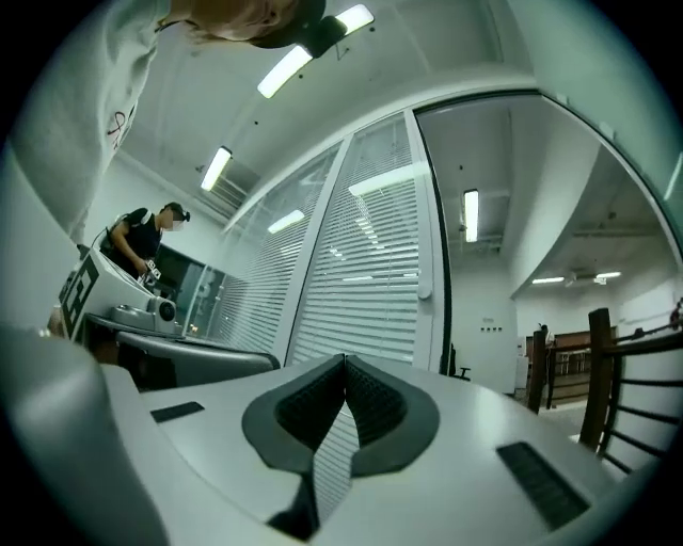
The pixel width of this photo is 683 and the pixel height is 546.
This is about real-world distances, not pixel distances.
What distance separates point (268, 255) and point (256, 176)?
9.421 feet

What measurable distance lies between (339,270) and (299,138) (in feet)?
8.96

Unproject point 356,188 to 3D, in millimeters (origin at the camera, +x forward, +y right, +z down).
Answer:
(644, 57, -372)

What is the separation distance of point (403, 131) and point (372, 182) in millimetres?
392

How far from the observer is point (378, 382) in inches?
2.63

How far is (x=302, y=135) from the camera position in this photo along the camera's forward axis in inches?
79.93

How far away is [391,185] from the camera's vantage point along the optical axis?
1.734ft

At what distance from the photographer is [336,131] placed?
1.20 metres

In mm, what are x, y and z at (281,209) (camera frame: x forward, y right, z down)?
(1090, -458, -475)

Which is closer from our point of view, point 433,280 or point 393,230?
point 433,280

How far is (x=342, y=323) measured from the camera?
0.45m

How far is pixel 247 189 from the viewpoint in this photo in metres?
2.96

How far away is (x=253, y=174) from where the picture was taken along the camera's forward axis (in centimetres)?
264.8

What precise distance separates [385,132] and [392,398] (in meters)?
1.09

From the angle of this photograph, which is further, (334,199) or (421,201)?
(334,199)

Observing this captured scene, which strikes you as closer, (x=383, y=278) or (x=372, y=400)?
(x=372, y=400)

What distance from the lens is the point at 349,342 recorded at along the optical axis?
40.9 centimetres

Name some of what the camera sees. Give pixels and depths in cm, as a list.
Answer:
- blinds (374,278): 44.0 cm
- knob (426,287): 32.5 cm
